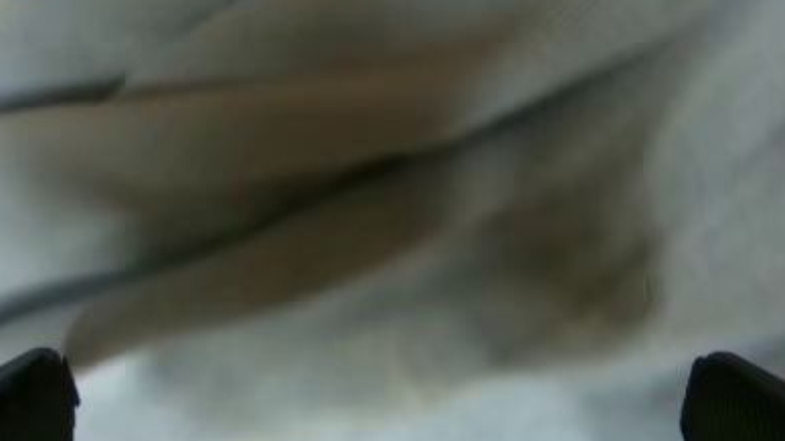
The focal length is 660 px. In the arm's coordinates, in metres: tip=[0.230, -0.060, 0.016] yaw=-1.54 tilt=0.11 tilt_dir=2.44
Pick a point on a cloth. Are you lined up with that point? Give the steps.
Cloth: at (527, 106)
Spot straight below the gripper: (390, 262)
Offset right in the image ≈ 0.021 m
Offset up in the image ≈ 0.032 m
Image right, in the arm's axes = (cos(yaw), sin(yaw)) = (cos(-1.54), sin(-1.54)) = (0.031, -1.000)
Image up, in the arm's axes = (-sin(yaw), cos(yaw)) = (1.000, 0.031)
Move = offset right · image right + offset up · image up = 0.021 · (0.031, -1.000) + 0.032 · (1.000, 0.031) = (0.033, -0.020) m
Goal = tip + move = (0.230, -0.060) + (0.033, -0.020) = (0.263, -0.080) m
Length of the move = √(0.033² + (-0.020)²) = 0.039 m
Lined up (within 0.02 m)? 0.039 ≥ 0.02, so no
